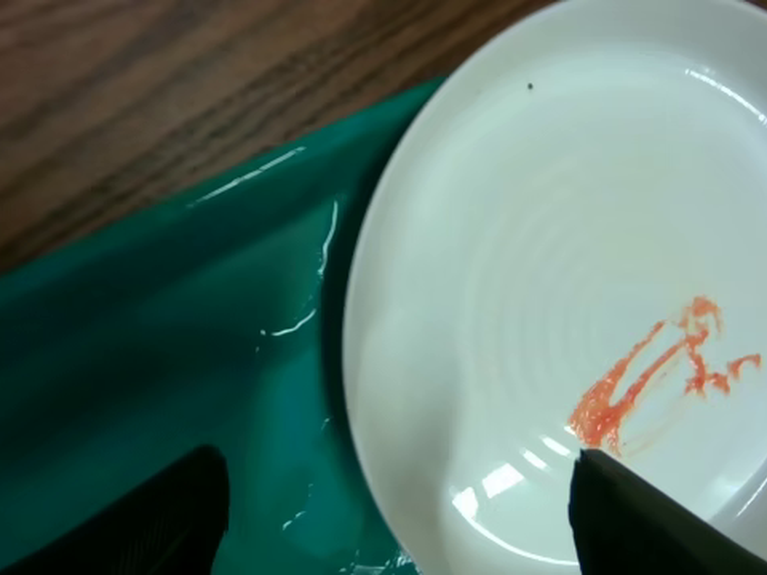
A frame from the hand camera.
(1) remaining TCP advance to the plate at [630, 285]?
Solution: Still 8.3 centimeters.
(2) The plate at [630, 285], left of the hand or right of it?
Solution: For the plate at [630, 285], it's right.
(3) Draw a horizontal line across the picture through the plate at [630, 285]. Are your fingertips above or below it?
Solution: In the picture, the fingertips are below the plate at [630, 285].
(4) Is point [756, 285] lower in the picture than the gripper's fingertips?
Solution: No.
